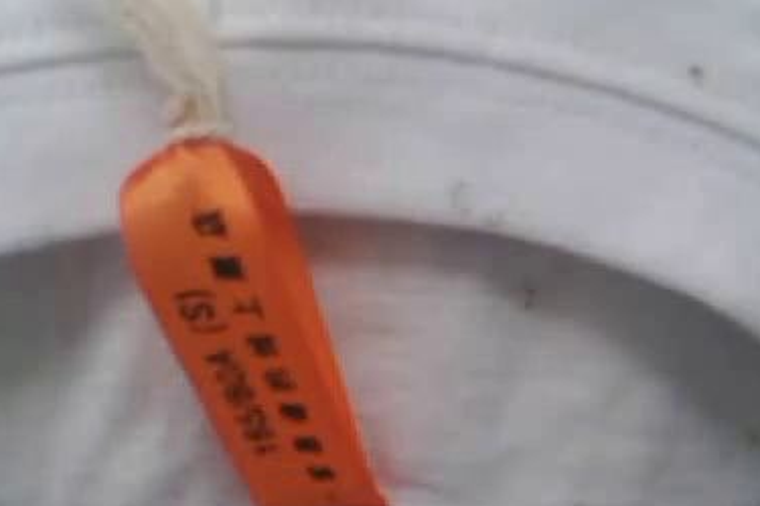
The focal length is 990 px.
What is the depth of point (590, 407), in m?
0.114
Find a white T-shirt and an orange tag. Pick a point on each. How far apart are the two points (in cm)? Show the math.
White T-shirt: pixel (647, 152), depth ~ 10.4 cm
Orange tag: pixel (213, 251), depth ~ 9.3 cm
Offset across the image ~ 4.5 cm
Depth offset = 10.4 - 9.3 = 1.1 cm
Distance = sqrt(offset across the image**2 + depth offset**2) = sqrt(4.5**2 + 1.1**2) = 4.6 cm
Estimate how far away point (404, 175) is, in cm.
10.3
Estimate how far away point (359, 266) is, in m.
0.109
